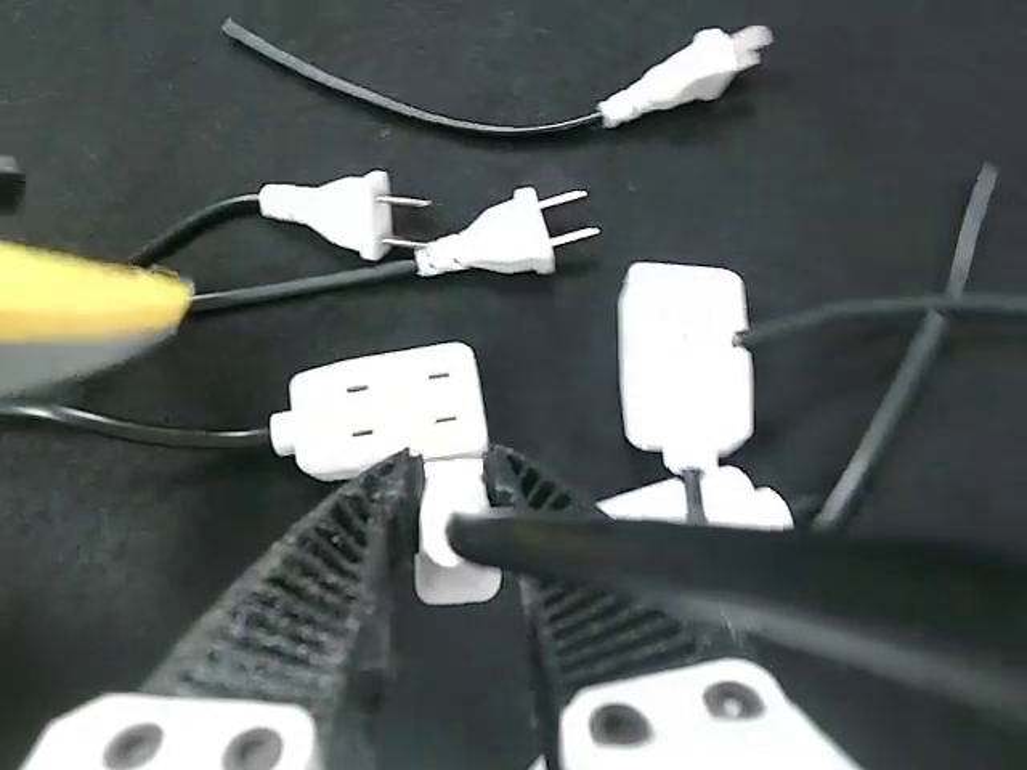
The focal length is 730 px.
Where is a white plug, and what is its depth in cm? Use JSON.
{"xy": [703, 68], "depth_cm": 22.0}
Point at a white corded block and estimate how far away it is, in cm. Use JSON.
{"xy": [686, 376], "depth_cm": 18.8}
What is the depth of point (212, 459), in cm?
20.5
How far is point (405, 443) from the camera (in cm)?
18.6
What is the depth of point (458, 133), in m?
0.23
